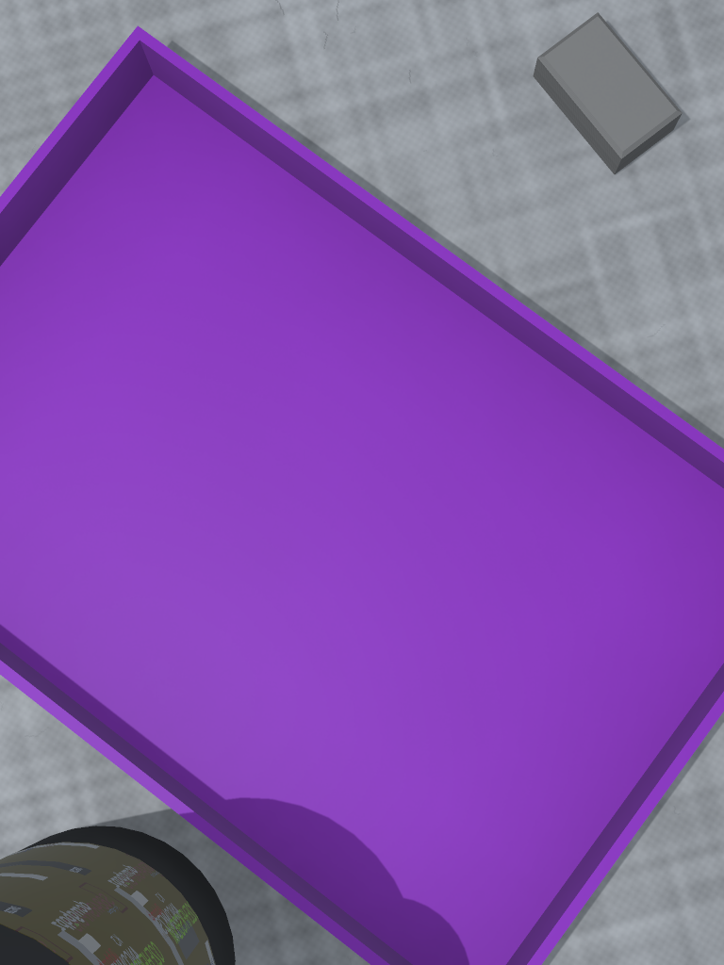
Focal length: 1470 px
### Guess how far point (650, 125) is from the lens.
0.417 meters.

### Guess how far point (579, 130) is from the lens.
0.431 meters.

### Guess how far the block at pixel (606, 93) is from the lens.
0.418 meters.

